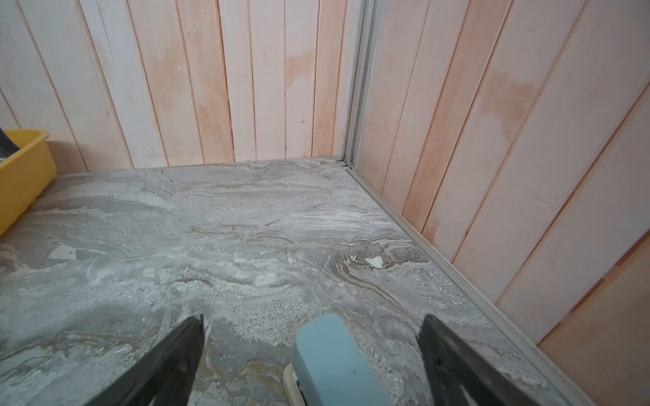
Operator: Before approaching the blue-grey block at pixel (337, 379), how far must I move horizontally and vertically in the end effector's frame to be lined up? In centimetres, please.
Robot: right 1.3 cm, down 4.9 cm
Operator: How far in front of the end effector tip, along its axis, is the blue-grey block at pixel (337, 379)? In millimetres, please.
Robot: 7 mm
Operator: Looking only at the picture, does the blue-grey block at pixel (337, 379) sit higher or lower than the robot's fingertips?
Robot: lower
